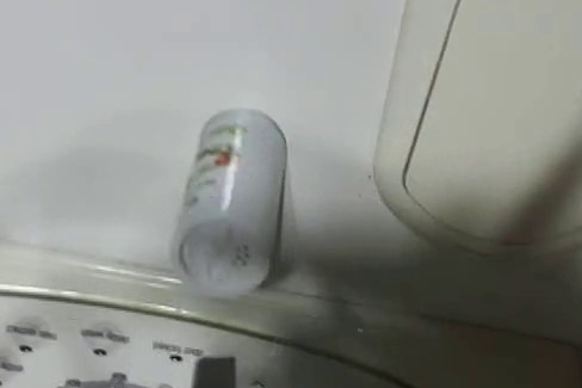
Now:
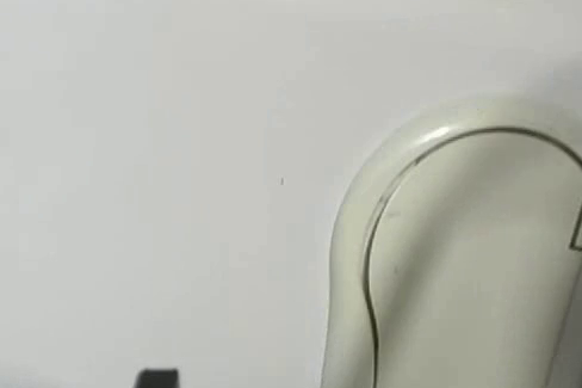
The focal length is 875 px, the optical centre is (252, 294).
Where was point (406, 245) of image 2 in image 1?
out of view
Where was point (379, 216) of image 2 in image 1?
out of view
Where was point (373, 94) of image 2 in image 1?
out of view
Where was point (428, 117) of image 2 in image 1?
out of view
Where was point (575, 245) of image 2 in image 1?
out of view
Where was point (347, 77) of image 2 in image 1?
out of view
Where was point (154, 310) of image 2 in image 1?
out of view
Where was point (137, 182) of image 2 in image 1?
out of view
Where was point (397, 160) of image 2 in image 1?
out of view
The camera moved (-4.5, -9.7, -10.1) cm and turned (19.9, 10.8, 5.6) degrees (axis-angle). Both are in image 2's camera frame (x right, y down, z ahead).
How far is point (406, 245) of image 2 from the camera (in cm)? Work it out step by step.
Same point in image 1: out of view, so can't triangulate
Depth by eye ≈ 45.4 cm
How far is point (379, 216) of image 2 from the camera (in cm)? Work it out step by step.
Same point in image 1: out of view, so can't triangulate
Depth by eye ≈ 44.8 cm
